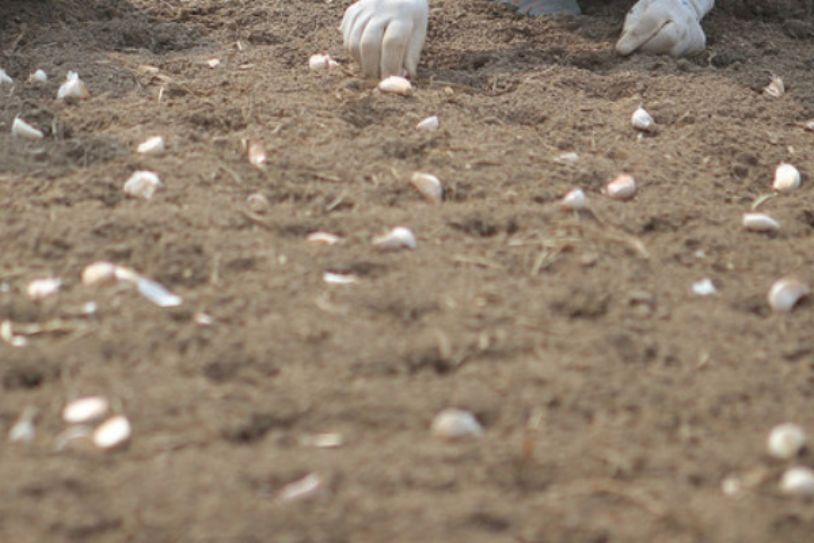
<question>Let's figure out how wide the white garlic clove near (456,425) is.</question>
<answer>About 0.7 in across.</answer>
<question>Please, the length of the white garlic clove near (456,425)?</question>
<answer>Around 1.1 in, longest side.</answer>
<question>How far does the camera sit from the white garlic clove near (456,425)?</question>
<answer>Roughly 35.9 in.</answer>
